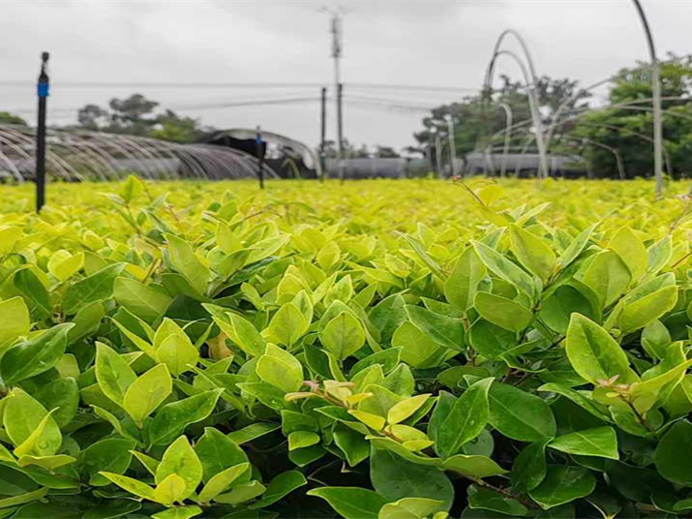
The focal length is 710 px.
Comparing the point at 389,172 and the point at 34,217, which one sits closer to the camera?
the point at 34,217

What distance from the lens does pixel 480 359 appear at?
835 mm

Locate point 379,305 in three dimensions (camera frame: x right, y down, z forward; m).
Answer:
(0.04, 0.06, 0.94)

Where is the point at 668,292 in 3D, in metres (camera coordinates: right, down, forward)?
(0.35, 0.04, 0.77)

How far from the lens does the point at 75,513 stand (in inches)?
28.4

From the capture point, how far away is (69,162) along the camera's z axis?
17.7 meters

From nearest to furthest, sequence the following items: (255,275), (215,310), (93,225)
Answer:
(215,310) < (255,275) < (93,225)

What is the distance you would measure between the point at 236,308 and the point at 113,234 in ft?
2.39

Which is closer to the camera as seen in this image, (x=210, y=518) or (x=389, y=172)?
(x=210, y=518)

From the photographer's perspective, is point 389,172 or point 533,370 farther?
point 389,172

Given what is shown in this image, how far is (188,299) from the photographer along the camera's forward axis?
1.00m

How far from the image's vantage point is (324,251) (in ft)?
3.93

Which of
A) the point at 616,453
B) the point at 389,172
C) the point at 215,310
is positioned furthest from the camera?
the point at 389,172

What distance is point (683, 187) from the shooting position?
5916 mm

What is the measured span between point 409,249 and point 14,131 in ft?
57.9

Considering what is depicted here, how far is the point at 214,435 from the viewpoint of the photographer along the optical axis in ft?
2.26

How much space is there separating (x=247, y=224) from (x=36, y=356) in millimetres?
656

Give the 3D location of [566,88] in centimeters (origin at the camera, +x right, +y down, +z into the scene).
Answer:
(663, -513, 2149)

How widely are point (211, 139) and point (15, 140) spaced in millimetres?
14767

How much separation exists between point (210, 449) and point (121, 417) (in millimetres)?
156

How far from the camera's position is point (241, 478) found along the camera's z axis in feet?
2.27

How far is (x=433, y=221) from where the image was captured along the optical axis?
2331mm

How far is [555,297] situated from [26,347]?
1.93ft
